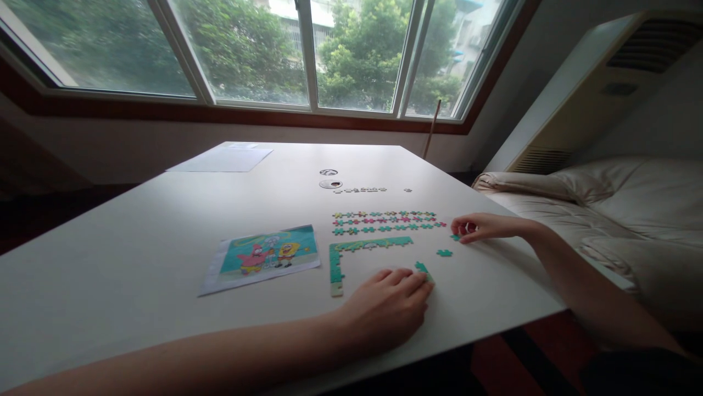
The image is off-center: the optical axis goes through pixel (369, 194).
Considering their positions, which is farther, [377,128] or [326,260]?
[377,128]

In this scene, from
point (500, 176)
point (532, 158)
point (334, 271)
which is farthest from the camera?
point (532, 158)

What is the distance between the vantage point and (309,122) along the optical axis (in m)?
1.364

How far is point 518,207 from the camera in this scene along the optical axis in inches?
46.81

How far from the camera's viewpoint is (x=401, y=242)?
31.6 centimetres

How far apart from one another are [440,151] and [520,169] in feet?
2.503

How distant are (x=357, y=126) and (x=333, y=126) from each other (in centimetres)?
20.7

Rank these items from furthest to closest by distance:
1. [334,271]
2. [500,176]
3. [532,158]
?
[532,158] > [500,176] > [334,271]

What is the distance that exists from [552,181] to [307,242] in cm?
196.8

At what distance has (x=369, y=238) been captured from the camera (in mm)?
317

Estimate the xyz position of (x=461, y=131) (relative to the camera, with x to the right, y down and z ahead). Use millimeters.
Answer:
(1000, -907, 1844)

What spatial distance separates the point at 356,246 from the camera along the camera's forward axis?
0.976 ft

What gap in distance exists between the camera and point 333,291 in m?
0.226

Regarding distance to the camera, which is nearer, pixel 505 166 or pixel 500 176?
pixel 500 176

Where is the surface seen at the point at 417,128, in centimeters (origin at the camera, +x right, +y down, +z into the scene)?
(46.1, -85.0, 163.5)

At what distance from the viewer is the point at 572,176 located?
1.354 meters

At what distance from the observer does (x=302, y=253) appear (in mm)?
277

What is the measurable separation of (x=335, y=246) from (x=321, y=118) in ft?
4.822

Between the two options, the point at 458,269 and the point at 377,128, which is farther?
the point at 377,128

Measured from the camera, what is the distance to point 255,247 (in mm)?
282

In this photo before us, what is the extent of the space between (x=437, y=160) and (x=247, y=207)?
193.7 cm

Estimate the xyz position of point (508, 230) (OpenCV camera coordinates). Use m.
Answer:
(0.227, 0.078, 0.274)

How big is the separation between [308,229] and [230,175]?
1090mm
